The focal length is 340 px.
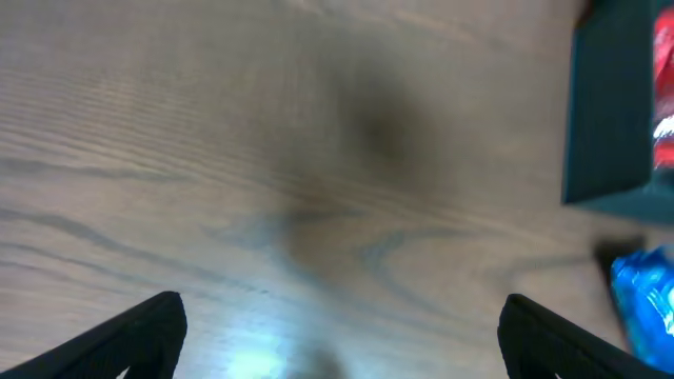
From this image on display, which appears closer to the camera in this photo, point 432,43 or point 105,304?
point 105,304

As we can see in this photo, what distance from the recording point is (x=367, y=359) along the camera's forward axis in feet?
0.850

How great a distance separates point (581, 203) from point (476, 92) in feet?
0.426

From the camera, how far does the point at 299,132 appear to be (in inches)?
11.52

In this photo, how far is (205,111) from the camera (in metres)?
0.291

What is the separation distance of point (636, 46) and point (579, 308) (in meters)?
0.211

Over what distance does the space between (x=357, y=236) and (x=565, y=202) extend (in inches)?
7.24

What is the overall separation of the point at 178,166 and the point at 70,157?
88 mm

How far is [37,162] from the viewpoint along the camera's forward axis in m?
0.274

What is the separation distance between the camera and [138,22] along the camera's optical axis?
0.997 ft

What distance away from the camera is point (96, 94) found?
0.288 meters

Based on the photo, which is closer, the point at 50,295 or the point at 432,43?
the point at 50,295

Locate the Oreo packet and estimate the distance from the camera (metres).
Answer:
(645,300), 0.250 metres

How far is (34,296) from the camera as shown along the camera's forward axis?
0.254 meters

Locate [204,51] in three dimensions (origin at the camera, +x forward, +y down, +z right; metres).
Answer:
(0.302, -0.123, -0.120)

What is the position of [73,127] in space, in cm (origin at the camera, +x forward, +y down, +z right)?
(28.1, -5.1, -22.2)

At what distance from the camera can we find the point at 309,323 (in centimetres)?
26.1

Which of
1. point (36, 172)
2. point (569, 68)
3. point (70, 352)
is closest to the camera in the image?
point (70, 352)
